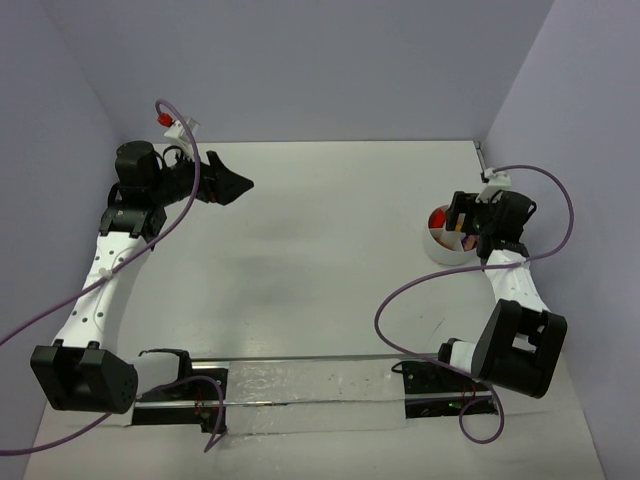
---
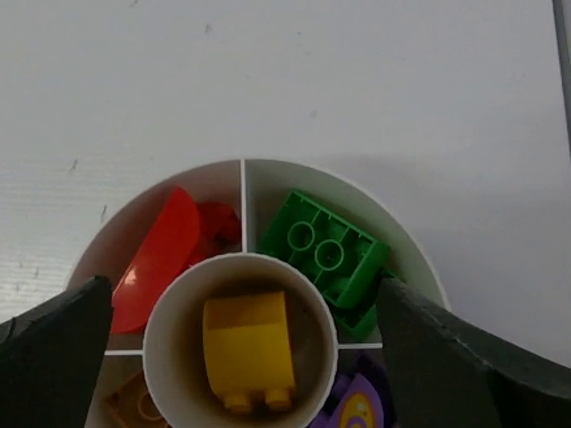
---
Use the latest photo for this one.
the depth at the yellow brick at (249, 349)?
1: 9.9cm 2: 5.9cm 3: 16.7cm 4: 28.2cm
3
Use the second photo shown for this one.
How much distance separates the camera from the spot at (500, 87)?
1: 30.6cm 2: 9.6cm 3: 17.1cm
1
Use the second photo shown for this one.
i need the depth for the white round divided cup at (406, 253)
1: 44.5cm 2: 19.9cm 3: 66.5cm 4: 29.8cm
2
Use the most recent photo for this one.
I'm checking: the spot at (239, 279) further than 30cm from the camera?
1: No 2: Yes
1
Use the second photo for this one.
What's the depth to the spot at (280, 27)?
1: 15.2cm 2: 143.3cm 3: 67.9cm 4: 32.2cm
4
